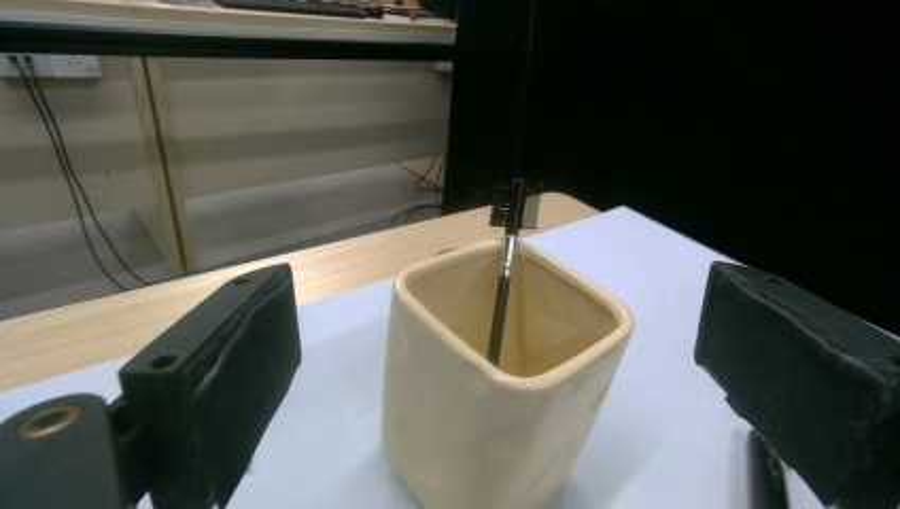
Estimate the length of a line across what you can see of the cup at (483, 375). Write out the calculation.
Actual size ≈ 9.1 cm
Endpoints: (385, 366), (609, 388)
Size in the image = √((609 - 385)² + (388 - 366)²) = 225 px
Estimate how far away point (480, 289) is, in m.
0.223
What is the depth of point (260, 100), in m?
1.306
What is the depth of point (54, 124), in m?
1.010
